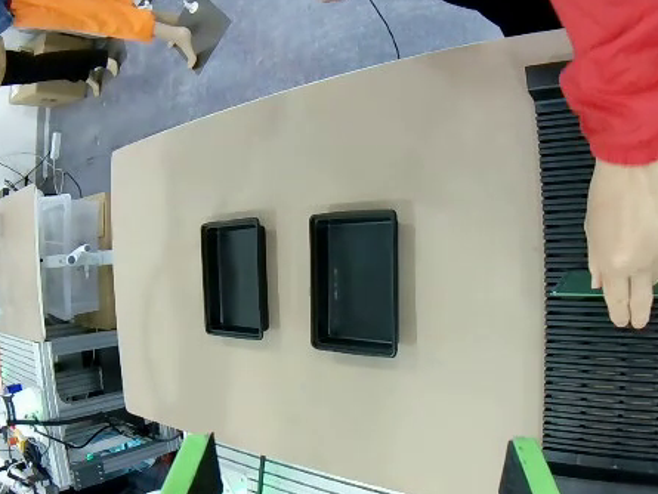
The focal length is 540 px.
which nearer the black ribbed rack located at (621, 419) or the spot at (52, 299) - the black ribbed rack located at (621, 419)
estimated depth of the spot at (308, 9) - 188.8 centimeters
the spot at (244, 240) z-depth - 86.2 centimeters
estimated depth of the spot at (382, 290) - 70.5 centimeters
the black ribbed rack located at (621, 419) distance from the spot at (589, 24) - 40.3 centimeters
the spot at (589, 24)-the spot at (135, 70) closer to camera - the spot at (589, 24)
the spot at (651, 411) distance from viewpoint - 47.1 centimeters
